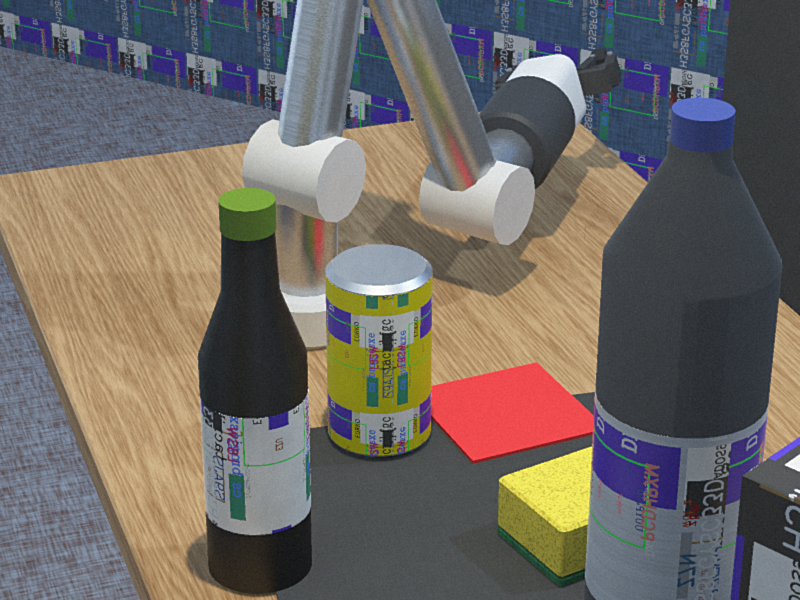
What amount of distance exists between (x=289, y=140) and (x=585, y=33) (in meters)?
2.550

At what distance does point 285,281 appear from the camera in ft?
4.530

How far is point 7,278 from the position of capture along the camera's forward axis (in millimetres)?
3578

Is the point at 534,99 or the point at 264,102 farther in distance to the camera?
the point at 264,102

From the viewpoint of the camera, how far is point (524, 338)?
55.16 inches

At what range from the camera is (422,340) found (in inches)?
48.29

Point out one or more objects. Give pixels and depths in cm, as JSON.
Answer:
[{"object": "tile", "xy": [508, 412], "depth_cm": 130.1}]

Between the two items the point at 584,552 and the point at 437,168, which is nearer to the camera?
the point at 584,552

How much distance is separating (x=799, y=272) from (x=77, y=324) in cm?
69.3

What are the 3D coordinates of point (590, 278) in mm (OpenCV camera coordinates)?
(142, -16, 1485)

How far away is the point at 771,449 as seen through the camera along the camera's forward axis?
127.0 cm

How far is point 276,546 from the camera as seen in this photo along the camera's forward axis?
1.114 meters

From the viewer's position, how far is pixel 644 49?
12.354 feet

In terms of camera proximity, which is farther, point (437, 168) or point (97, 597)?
point (97, 597)

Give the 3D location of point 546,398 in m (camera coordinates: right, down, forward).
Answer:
(0.097, 0.065, 1.317)

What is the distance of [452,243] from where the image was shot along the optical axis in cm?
153.8

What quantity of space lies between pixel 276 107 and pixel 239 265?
3269mm

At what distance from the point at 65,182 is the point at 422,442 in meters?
0.512
